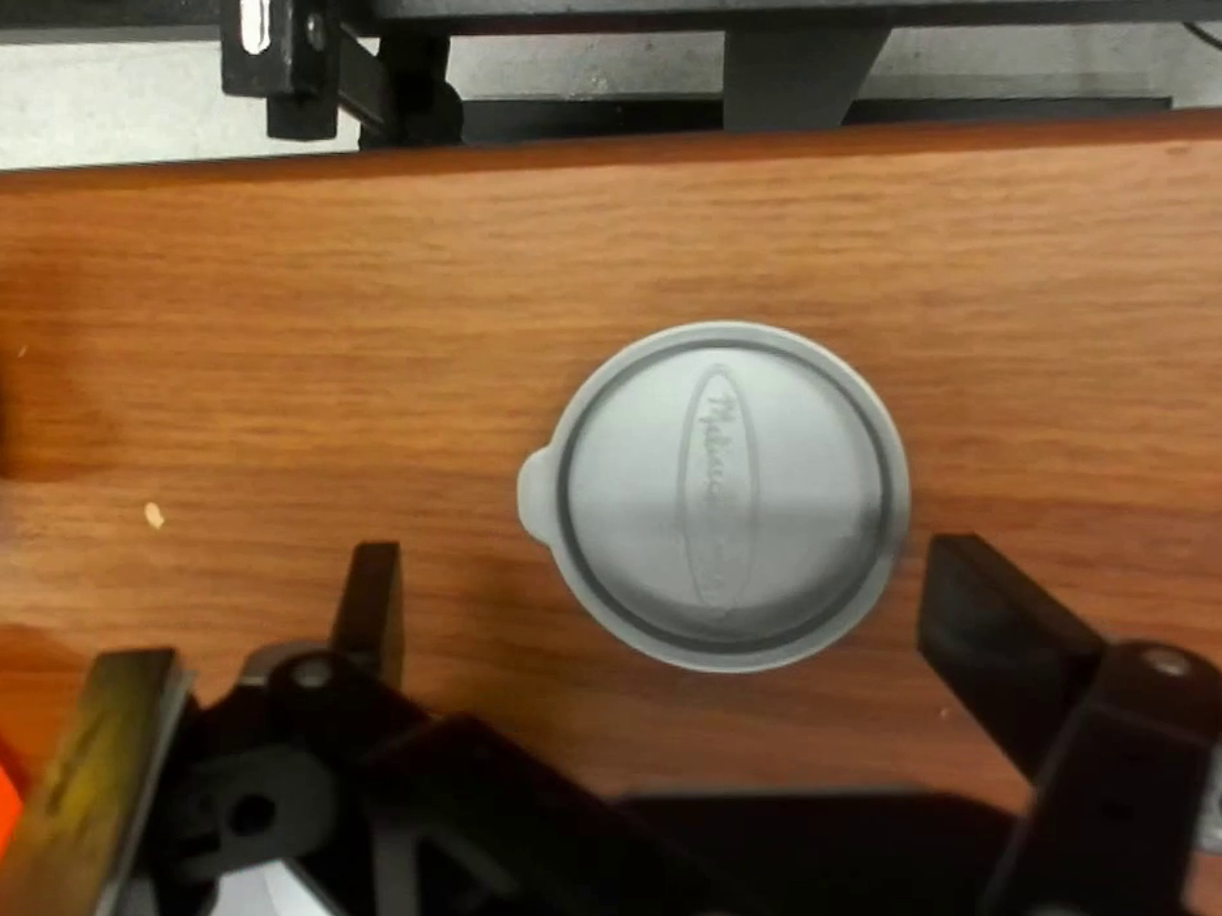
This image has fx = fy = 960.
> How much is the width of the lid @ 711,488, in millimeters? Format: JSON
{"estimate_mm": 65}
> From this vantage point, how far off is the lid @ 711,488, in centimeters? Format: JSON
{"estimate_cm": 18}
